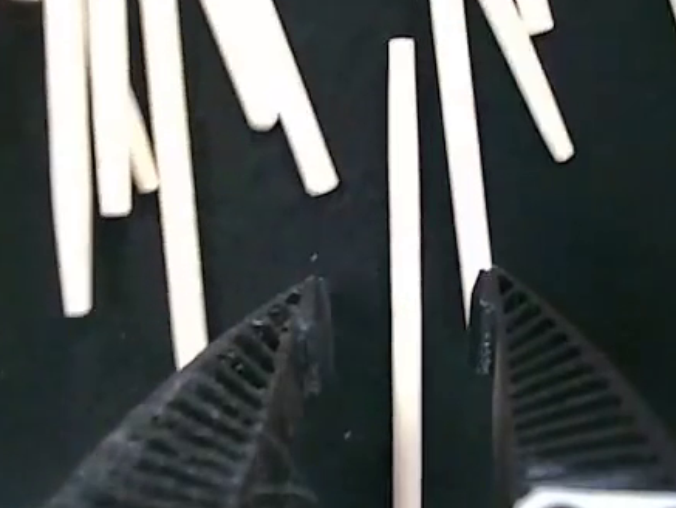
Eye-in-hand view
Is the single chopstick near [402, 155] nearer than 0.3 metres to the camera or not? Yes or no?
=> Yes.
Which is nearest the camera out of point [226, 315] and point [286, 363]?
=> point [286, 363]
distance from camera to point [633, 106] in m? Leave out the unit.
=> 0.136
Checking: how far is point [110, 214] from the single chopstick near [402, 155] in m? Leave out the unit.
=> 0.053
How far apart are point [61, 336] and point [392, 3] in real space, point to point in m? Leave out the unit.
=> 0.083
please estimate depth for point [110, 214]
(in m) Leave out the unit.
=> 0.124
